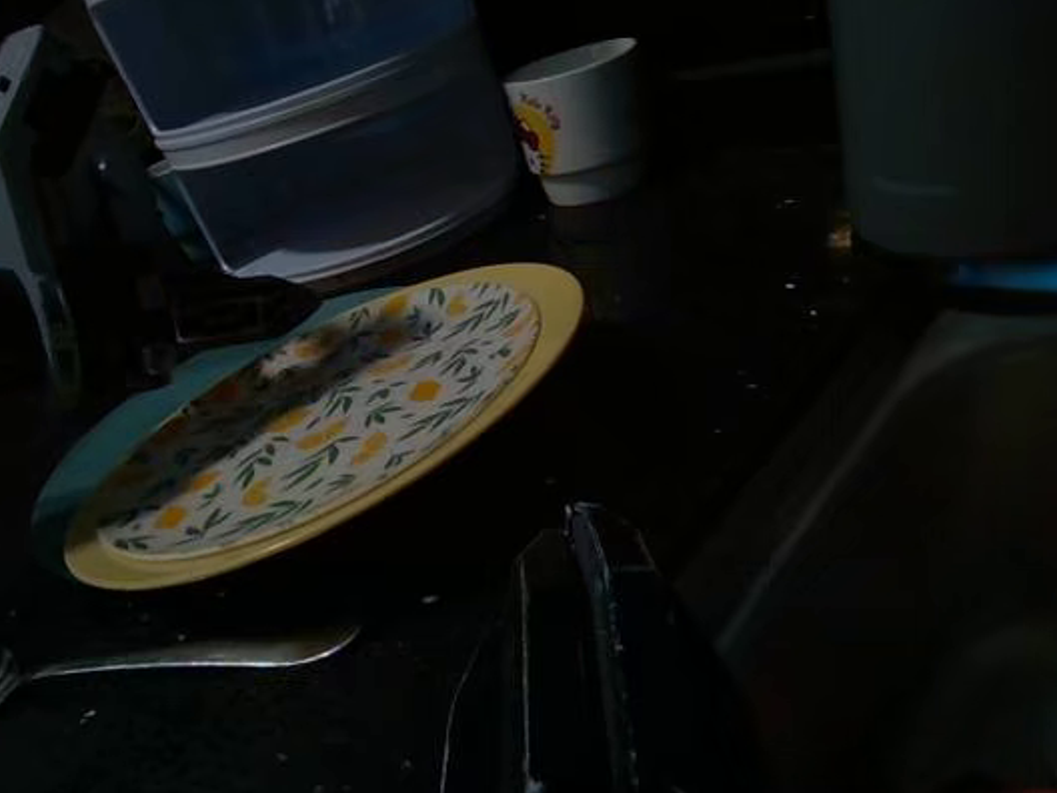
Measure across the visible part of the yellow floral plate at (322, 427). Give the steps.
Physical size ≈ 19.5 cm
Endpoints: (71, 567), (577, 286)
Apparent size = √((577 − 71)² + (567 − 286)²) = 579 px
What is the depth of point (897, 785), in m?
0.336
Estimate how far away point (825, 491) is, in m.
0.273
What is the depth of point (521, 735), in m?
0.068
